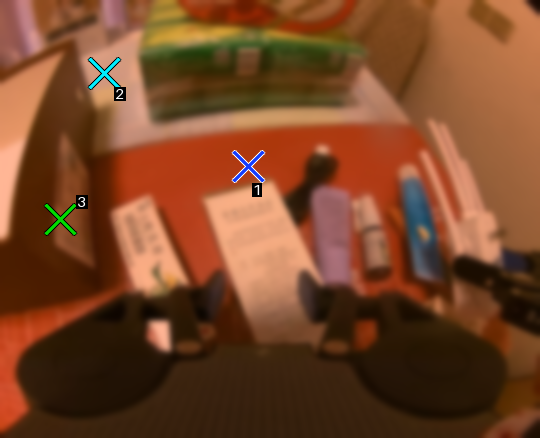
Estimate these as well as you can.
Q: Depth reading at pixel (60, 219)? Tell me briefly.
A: The distance between the lens and pixel (60, 219) is 13.2 cm.
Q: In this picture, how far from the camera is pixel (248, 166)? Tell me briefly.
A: In camera coordinates, pixel (248, 166) has a depth of 25.8 cm.
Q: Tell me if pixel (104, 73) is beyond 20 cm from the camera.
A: yes
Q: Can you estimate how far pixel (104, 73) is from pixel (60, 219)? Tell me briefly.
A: The real-world distance between pixel (60, 219) and pixel (104, 73) is approximately 32.2 cm.
